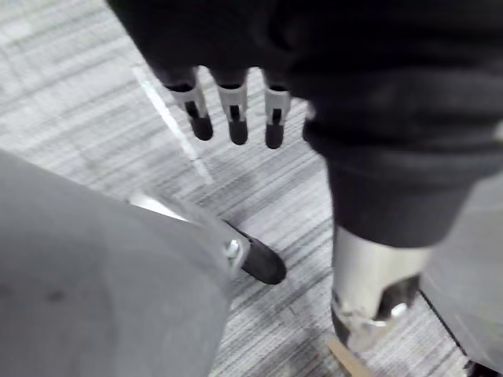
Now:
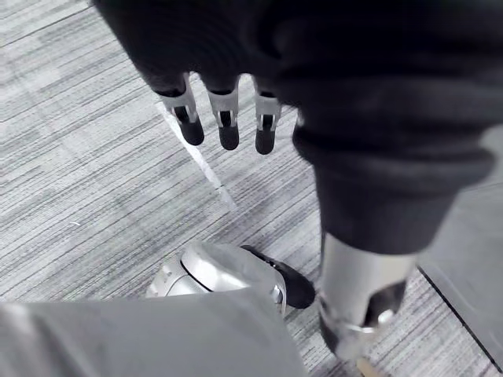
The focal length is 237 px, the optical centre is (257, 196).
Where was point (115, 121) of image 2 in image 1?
[87, 82]
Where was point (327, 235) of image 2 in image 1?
on the gripper
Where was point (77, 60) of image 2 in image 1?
[51, 17]
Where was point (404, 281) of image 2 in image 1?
on the gripper
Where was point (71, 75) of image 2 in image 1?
[44, 31]
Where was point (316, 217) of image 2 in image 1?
[292, 196]
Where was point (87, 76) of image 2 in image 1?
[61, 34]
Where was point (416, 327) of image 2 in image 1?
hidden
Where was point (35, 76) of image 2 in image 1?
[6, 31]
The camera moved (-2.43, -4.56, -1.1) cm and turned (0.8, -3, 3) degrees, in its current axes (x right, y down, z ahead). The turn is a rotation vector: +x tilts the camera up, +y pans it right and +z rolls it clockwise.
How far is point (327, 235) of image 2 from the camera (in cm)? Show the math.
Match in image 1: it moves with the camera, so can't triangulate
Depth ~ 10.0 cm
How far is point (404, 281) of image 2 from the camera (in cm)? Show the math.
Match in image 1: it moves with the camera, so can't triangulate
Depth ~ 10.7 cm
